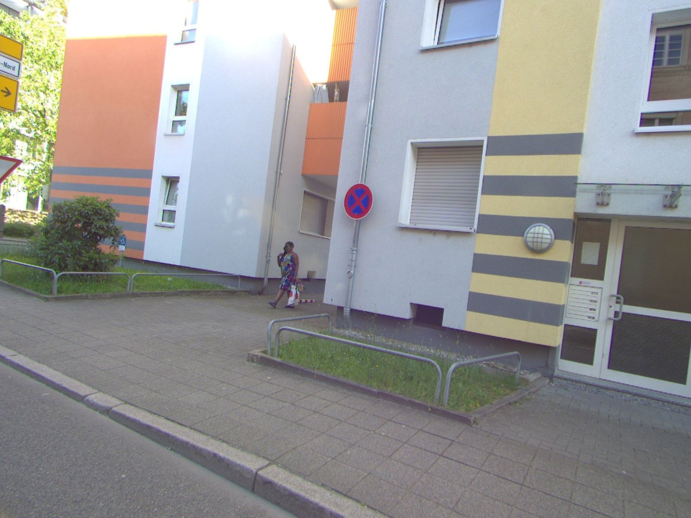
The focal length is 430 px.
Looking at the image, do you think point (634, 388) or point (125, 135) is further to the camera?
point (125, 135)

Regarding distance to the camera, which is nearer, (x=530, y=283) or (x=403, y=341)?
(x=530, y=283)

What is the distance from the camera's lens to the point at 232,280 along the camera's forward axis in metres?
12.5

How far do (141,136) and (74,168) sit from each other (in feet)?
11.7

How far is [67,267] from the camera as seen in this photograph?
9449 millimetres

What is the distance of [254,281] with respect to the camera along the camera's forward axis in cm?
1222

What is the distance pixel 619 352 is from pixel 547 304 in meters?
1.12

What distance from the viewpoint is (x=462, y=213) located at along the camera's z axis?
6677mm

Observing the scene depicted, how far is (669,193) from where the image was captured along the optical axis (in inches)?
199

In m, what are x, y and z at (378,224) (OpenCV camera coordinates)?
(0.56, -0.55, 7.11)

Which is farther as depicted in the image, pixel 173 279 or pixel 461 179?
pixel 173 279

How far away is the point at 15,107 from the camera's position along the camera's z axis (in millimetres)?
10413

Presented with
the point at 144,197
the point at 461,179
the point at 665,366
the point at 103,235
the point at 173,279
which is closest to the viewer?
the point at 665,366

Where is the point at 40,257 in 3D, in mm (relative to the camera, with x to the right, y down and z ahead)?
(-7806, -37, 11254)

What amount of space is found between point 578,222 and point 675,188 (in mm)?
1295

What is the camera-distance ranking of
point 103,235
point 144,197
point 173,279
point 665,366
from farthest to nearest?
point 144,197
point 173,279
point 103,235
point 665,366

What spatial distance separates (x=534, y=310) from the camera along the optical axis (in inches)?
226

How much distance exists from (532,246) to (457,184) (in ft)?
5.18

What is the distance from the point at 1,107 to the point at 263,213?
625 centimetres

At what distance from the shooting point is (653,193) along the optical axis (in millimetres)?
5154

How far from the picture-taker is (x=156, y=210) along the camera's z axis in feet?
45.6

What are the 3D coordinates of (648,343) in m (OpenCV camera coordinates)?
(3.92, 1.06, 5.35)

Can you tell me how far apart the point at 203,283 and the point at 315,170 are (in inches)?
182
